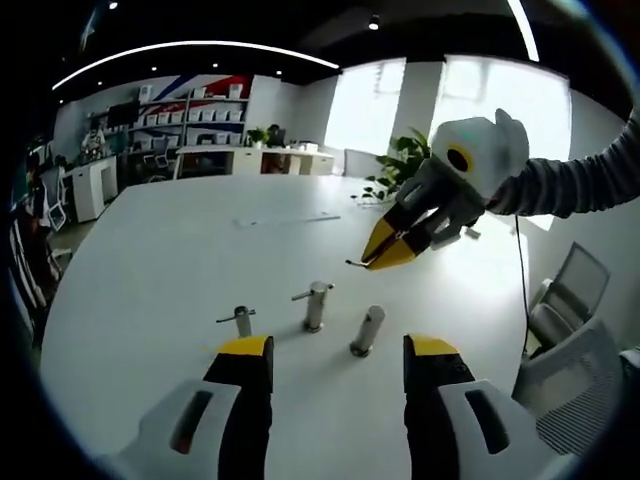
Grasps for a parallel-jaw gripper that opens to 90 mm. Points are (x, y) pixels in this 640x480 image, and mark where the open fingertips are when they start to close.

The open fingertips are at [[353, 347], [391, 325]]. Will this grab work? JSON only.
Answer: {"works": true}

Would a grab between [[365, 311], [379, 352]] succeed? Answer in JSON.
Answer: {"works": true}

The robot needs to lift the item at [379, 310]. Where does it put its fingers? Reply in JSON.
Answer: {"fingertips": [[347, 332], [388, 330]]}

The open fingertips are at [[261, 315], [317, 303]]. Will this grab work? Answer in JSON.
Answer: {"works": false, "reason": "finger_hits_object"}

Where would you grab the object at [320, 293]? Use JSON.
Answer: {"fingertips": [[300, 302], [328, 316]]}

